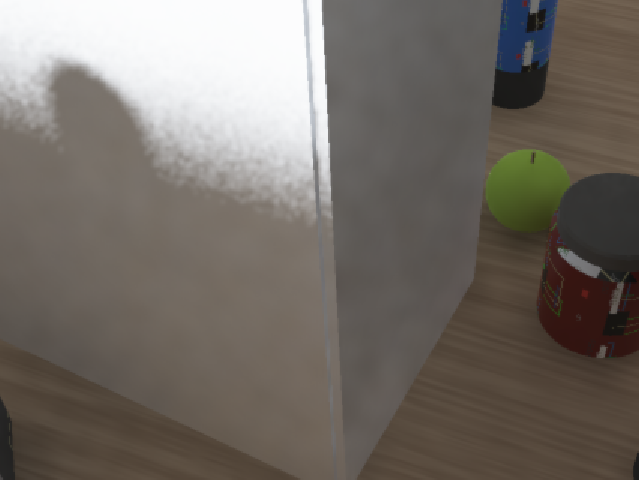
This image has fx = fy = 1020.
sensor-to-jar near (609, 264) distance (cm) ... 63.8
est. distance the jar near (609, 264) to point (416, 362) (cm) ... 14.5
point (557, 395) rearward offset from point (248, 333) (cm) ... 12.8
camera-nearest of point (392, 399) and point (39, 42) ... point (39, 42)
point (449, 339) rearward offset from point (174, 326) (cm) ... 12.8
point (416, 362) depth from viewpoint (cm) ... 69.2
